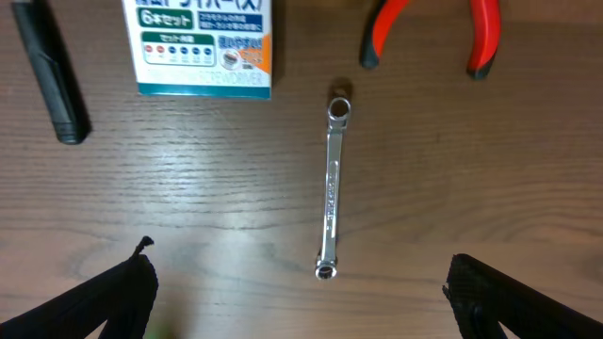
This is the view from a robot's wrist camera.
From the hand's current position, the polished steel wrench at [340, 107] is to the right.
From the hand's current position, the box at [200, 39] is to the left.
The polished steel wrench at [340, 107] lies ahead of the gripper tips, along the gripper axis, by 5.0 in.
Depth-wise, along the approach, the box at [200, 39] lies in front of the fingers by 4.1 in.
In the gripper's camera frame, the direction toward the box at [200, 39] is up.
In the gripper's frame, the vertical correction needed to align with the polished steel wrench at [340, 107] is 0.9 in up.
